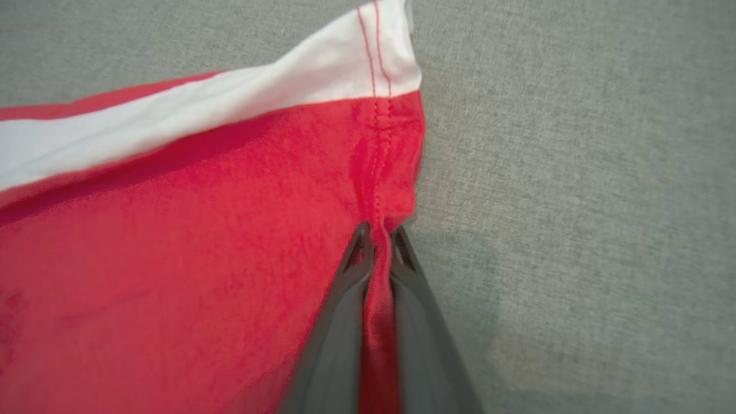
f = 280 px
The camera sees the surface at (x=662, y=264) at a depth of 9.2cm.
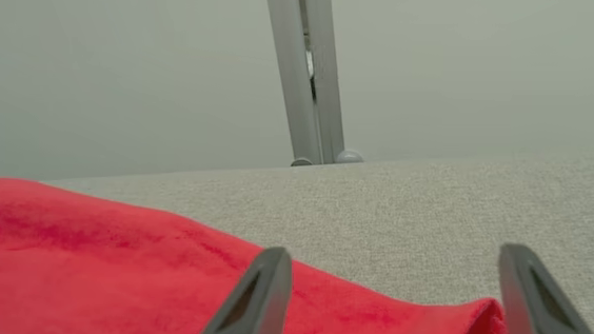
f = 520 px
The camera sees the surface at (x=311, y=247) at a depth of 31.2cm.
